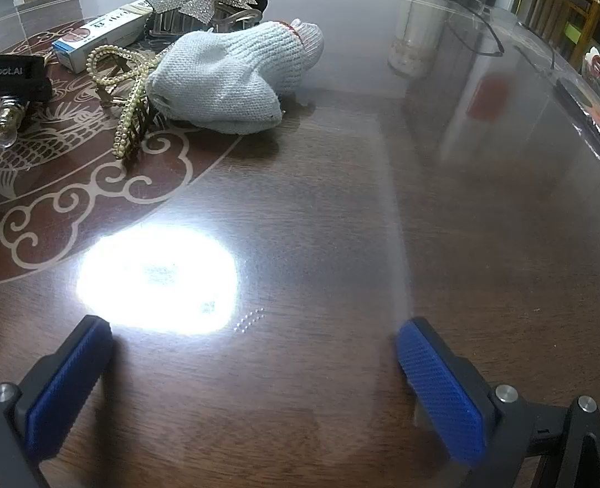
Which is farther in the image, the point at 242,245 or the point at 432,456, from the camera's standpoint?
the point at 242,245

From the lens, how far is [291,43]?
16.6 cm

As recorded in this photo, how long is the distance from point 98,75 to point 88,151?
1.75 inches

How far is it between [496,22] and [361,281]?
0.518 metres

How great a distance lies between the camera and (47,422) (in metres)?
0.057

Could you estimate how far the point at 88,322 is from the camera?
0.312 ft

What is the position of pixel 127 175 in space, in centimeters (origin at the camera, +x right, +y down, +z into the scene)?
(-8.4, -3.3, 15.0)

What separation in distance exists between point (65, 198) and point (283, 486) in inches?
6.19

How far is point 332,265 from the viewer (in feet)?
0.449

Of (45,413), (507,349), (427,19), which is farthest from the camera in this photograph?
(427,19)

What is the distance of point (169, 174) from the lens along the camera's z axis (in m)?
0.153

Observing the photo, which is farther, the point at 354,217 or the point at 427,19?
the point at 427,19

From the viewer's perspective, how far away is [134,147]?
0.519 ft

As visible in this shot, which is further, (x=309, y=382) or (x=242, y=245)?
(x=242, y=245)

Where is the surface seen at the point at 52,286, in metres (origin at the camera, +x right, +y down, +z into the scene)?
(-0.101, 0.020, 0.114)

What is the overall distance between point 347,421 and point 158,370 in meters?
0.067

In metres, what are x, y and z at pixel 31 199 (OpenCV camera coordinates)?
(-0.137, -0.021, 0.135)

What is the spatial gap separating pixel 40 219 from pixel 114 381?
0.090 metres

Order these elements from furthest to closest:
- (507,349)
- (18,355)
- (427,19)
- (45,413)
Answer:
(427,19) → (507,349) → (18,355) → (45,413)

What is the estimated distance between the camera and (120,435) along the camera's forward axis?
0.091 meters

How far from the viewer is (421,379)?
96 mm

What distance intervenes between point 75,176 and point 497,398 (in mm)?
197

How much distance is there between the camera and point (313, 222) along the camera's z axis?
0.147m
